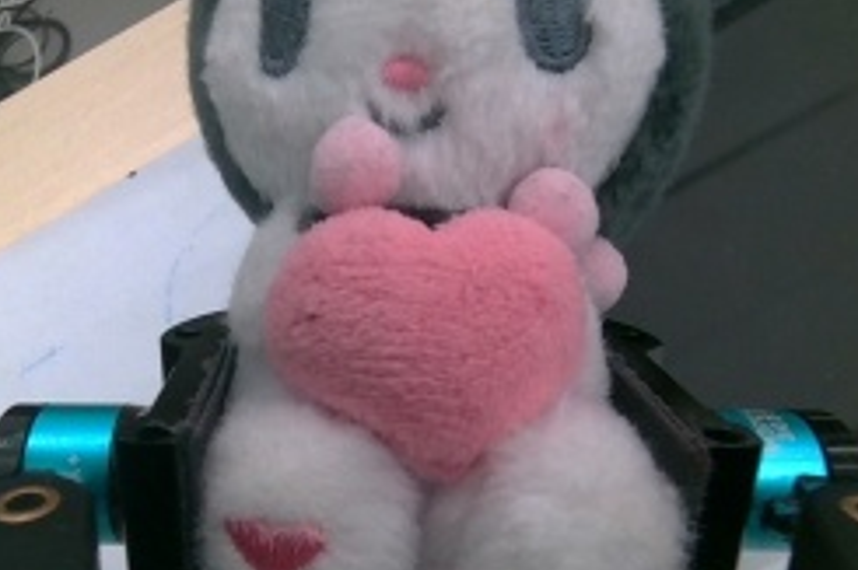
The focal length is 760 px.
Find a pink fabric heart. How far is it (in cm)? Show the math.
Location: (425, 316)
Edges: (309, 233), (554, 401)
Size in the image = sqrt((554 - 309)^2 + (401 - 233)^2) = 297 px
Actual size: about 2.3 cm
Depth = focal length * actual size / size in the image = 760 * 2.3 / 297 = 5.9 cm
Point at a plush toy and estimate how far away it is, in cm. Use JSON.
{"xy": [450, 61], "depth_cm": 6.4}
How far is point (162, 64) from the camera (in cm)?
31.1
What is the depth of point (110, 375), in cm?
24.1
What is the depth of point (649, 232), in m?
0.230
